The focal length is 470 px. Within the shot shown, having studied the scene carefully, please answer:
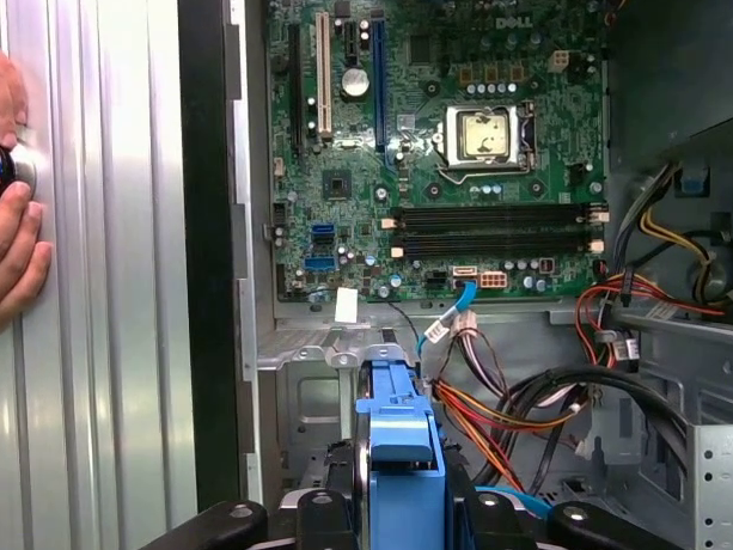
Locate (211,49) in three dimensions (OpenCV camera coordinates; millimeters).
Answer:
(-65, -94, 196)

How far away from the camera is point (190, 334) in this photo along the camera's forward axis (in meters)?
0.197

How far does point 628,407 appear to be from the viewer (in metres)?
0.309

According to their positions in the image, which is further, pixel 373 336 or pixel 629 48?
pixel 629 48

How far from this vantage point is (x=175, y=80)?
371mm

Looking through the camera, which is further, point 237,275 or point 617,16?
point 617,16

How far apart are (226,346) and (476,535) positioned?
134 mm

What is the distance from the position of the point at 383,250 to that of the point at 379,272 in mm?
16

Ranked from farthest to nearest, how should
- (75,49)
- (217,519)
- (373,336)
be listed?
(75,49), (373,336), (217,519)

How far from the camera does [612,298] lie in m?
0.337

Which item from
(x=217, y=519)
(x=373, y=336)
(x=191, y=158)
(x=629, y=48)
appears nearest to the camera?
(x=217, y=519)

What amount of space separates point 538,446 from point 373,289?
178 mm

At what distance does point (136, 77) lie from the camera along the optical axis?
1.217ft

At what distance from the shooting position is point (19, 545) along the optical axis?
373 mm

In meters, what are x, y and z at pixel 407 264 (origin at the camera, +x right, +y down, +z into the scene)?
(0.030, -0.007, 0.352)

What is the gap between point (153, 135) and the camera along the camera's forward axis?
0.372 meters

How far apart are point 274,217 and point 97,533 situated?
0.974 ft

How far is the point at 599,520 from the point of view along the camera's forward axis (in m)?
0.100

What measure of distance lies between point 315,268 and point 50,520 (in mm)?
300

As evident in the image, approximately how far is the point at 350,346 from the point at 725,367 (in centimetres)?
18.7

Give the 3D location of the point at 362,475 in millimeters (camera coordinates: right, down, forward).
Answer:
(-1, 57, 132)

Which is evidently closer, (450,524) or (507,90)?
(450,524)

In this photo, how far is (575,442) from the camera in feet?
1.195
